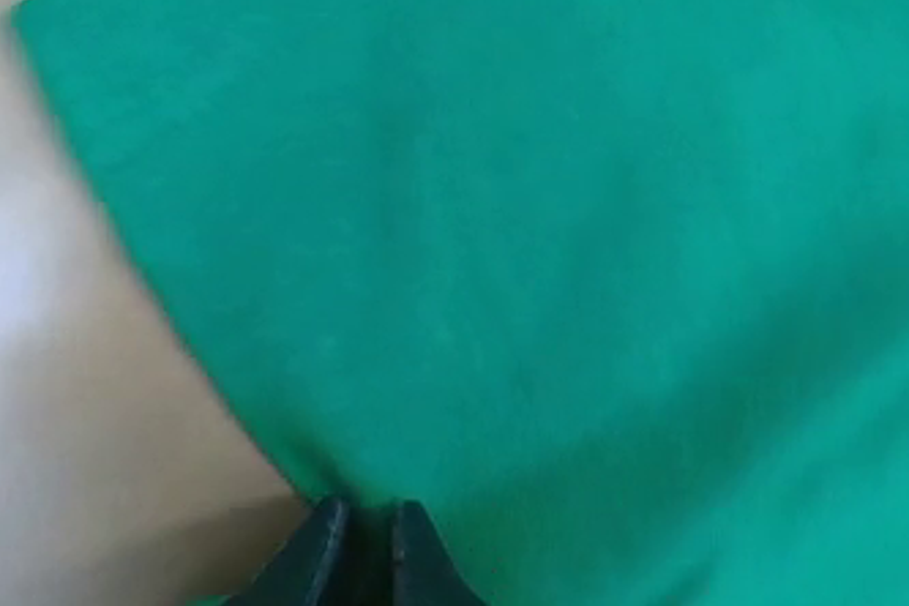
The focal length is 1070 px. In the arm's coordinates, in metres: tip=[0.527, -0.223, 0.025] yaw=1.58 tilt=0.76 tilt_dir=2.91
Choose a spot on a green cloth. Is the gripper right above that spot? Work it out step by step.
Green cloth: at (697, 156)
Where the gripper would land: (362, 520)
Gap right in the picture ≈ 0.048 m
Gap up in the picture ≈ 0.051 m
Picture right, in the arm's axes = (cos(yaw), sin(yaw)) = (cos(1.58), sin(1.58)) = (-0.009, 1.000)
Picture up, in the arm's axes = (-sin(yaw), cos(yaw)) = (-1.000, -0.009)
Move = gap right × picture right + gap up × picture up = 0.048 × (-0.009, 1.000) + 0.051 × (-1.000, -0.009) = (-0.051, 0.048) m
Target = tip + move = (0.527, -0.223) + (-0.051, 0.048) = (0.476, -0.175) m
Distance to move = √((-0.051)² + 0.048²) = 0.070 m
Lined up (within 0.02 m)? 0.070 ≥ 0.02, so no
